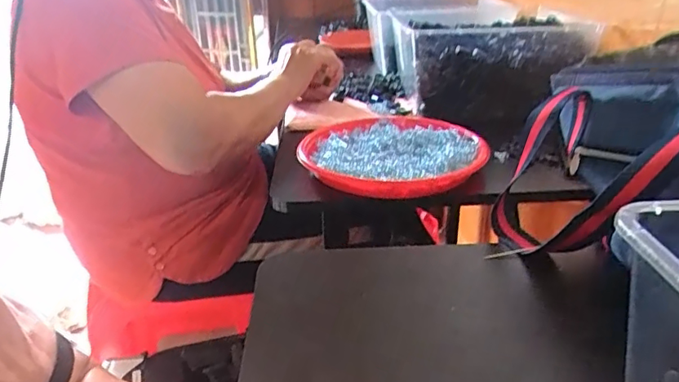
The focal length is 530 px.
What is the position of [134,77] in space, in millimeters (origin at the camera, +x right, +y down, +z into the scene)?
(-278, -154, 723)

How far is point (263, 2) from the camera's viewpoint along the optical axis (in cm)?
235.1

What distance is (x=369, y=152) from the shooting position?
73.6cm

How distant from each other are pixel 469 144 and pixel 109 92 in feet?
1.611

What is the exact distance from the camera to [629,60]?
46.1 cm

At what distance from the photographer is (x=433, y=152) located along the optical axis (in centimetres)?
70.8

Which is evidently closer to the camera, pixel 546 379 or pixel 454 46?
pixel 546 379

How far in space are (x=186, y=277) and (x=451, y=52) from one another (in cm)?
55.2

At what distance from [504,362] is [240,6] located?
7.502 ft

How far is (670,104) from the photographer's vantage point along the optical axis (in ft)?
1.411

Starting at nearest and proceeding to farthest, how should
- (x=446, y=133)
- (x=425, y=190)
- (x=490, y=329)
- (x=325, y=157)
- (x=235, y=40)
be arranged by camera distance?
(x=490, y=329) → (x=425, y=190) → (x=325, y=157) → (x=446, y=133) → (x=235, y=40)

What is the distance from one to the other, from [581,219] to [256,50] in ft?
7.165

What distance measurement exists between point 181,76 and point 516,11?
75.1cm

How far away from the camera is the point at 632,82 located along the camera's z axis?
1.497ft

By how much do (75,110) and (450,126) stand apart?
525 mm

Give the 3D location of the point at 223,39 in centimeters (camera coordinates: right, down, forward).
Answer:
(-54.5, -71.0, 250.6)

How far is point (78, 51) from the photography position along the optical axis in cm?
72.1

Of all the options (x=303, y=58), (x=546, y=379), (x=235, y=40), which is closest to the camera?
(x=546, y=379)

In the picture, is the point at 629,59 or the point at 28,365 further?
the point at 629,59

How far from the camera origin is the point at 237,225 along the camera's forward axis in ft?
2.954

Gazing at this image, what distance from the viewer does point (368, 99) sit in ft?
3.340

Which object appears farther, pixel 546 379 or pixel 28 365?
pixel 546 379

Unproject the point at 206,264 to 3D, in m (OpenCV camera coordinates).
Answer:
(-0.214, 0.117, 0.859)
